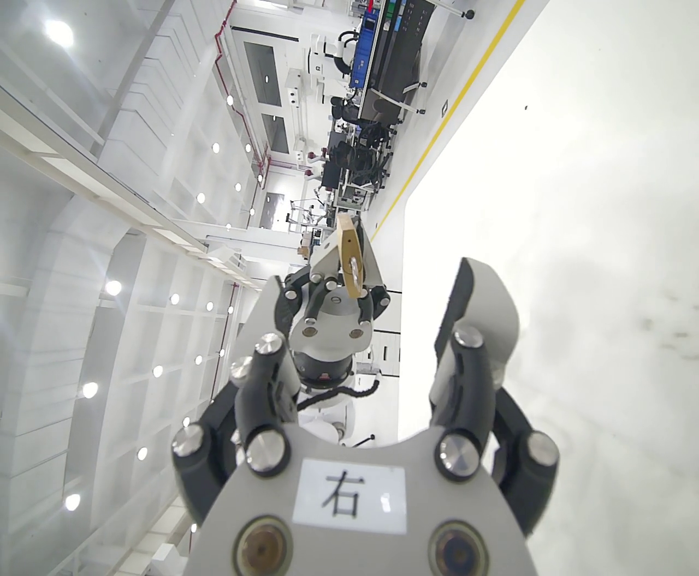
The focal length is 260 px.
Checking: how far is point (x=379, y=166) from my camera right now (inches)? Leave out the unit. 200.8
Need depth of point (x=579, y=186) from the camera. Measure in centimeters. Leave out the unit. 22.9
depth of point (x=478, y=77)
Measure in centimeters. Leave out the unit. 204.8
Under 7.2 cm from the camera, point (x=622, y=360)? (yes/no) no
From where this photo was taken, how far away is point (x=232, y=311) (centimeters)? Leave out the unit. 731.1
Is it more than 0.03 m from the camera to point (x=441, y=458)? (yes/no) yes
